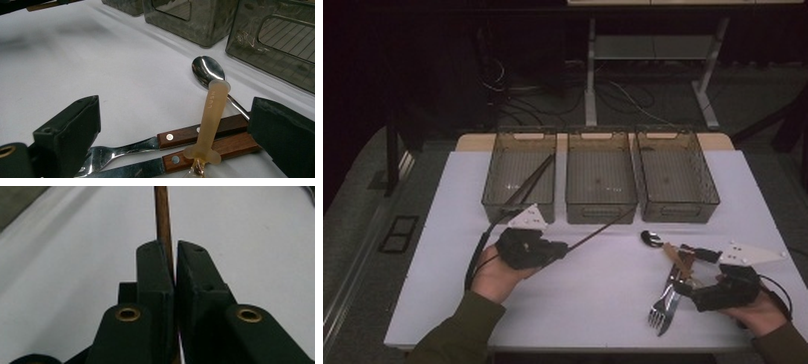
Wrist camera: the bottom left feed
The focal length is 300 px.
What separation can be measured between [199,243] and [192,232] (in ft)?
0.03

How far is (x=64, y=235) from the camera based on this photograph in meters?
0.20

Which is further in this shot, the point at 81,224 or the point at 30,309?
the point at 81,224

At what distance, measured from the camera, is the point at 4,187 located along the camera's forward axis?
168 millimetres

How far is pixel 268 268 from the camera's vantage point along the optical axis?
0.21 m

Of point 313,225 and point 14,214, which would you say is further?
point 313,225

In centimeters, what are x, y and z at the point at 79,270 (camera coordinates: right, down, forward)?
(-4.9, -0.3, 18.6)

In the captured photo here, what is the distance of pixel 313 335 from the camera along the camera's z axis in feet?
0.64

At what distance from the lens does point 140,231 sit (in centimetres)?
20.8

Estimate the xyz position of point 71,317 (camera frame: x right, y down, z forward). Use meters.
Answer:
(-0.049, 0.024, 0.171)

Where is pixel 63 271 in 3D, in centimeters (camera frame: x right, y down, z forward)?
(-5.8, -0.2, 18.3)

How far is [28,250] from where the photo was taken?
185 mm

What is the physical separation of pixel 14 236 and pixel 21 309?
5.0 centimetres

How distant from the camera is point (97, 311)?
0.18 meters

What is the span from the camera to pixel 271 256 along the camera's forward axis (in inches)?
8.58

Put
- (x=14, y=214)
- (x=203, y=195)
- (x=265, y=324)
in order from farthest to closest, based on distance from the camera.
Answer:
1. (x=203, y=195)
2. (x=14, y=214)
3. (x=265, y=324)

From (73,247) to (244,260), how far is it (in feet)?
0.38

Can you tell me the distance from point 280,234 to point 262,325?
0.602ft

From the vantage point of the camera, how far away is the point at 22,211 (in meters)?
0.20

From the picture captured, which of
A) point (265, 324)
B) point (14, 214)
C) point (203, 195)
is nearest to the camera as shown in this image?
point (265, 324)

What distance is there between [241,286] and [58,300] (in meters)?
0.12

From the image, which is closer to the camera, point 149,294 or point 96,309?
point 149,294

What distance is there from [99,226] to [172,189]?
68 millimetres
